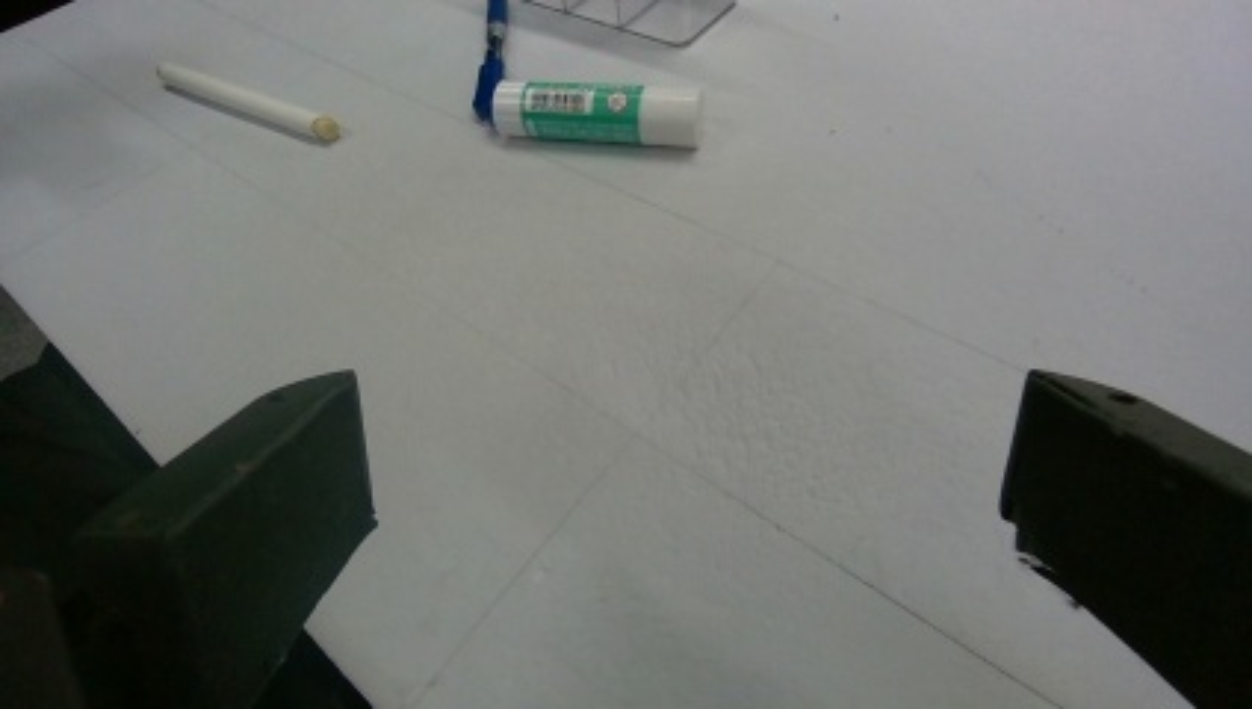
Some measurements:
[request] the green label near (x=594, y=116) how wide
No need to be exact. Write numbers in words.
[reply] twenty-four millimetres
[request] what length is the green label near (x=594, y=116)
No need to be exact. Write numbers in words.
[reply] fifty-four millimetres
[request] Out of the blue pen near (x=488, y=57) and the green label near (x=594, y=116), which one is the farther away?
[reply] the blue pen
